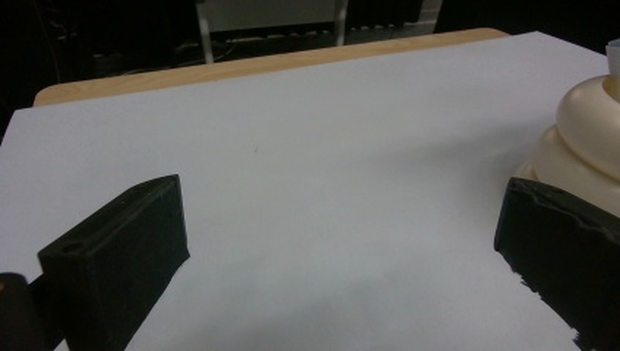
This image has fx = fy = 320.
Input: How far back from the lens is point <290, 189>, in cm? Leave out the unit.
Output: 25.3
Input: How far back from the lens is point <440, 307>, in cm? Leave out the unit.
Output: 18.6
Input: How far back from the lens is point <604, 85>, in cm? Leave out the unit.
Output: 19.6
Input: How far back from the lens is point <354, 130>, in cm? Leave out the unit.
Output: 31.7
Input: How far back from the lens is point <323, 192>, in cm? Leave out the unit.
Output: 25.2
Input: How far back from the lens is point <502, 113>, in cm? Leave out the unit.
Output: 36.0
